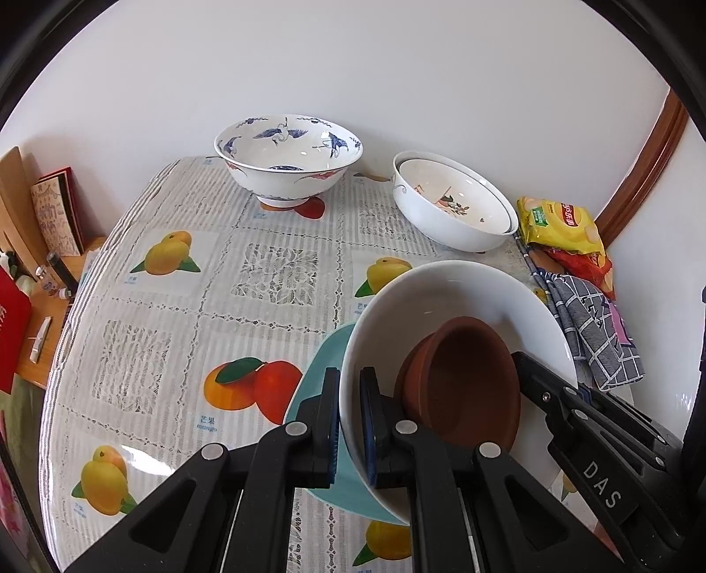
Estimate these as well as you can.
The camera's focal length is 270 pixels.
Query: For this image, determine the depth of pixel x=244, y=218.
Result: 29.6 cm
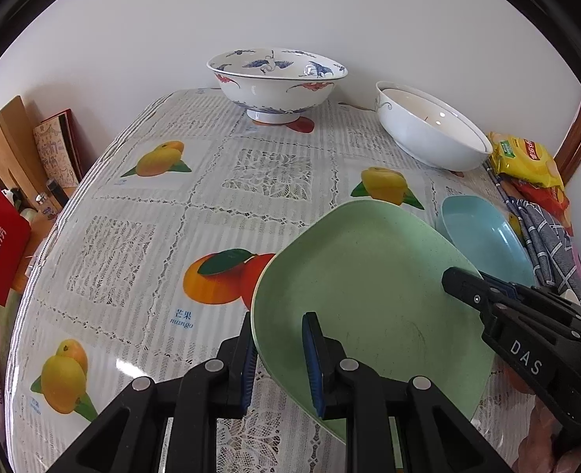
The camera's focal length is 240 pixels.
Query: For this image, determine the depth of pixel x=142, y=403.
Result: 5.0 cm
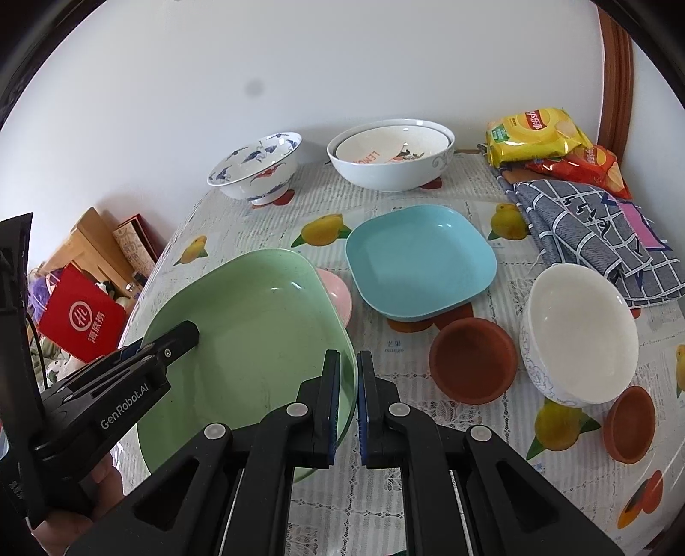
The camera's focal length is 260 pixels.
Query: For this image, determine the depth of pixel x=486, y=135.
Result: 35.6 cm
